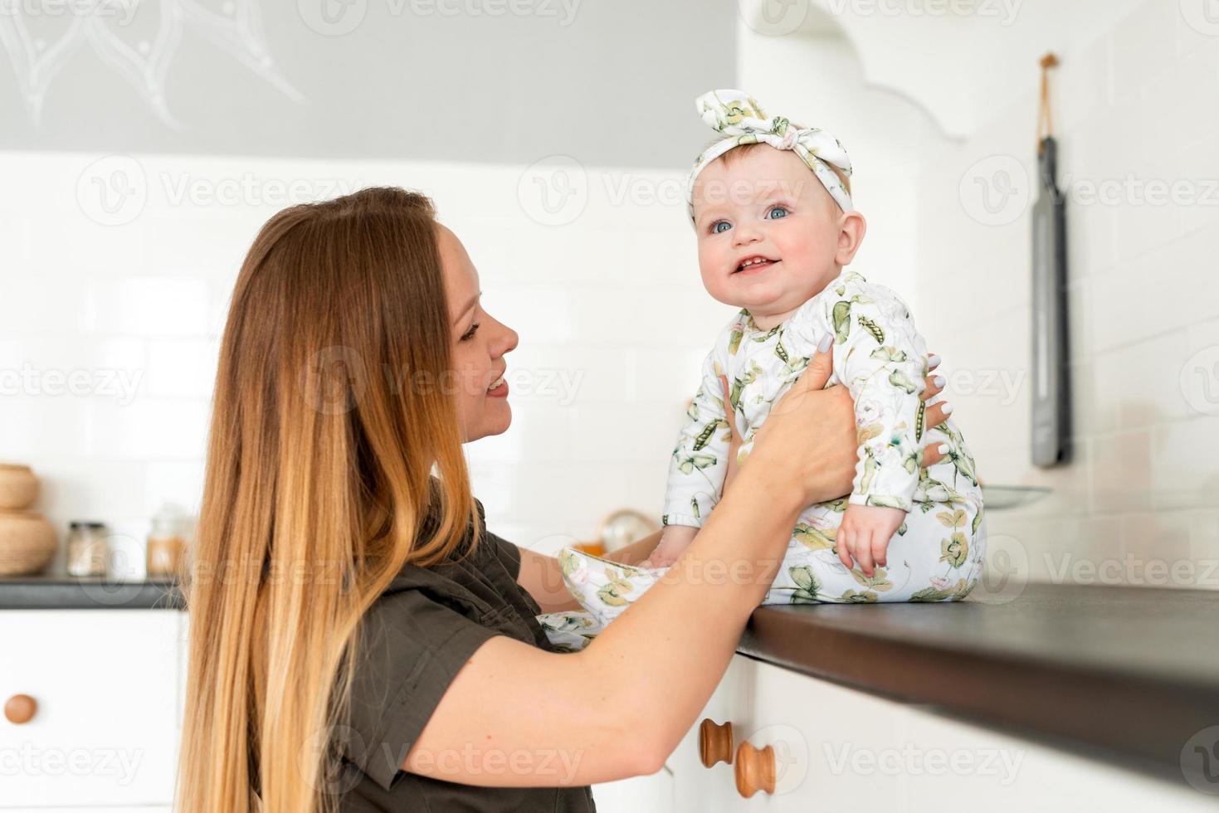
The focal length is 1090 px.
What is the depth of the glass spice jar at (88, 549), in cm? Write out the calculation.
Edge pixels: (88, 521), (88, 578)
Real span ≈ 10.1 cm
Span in the image = 578 − 521 = 57 px
Distance from the camera = focal length × real span / span in the image = 1090 × 10.1 / 57 = 193.1 cm
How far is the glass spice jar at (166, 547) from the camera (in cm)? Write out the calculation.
Edge pixels: (175, 505), (159, 580)
Real span ≈ 13.3 cm
Span in the image = √((175 − 159)² + (580 − 505)²) = 77 px
Distance from the camera = focal length × real span / span in the image = 1090 × 13.3 / 77 = 188.3 cm
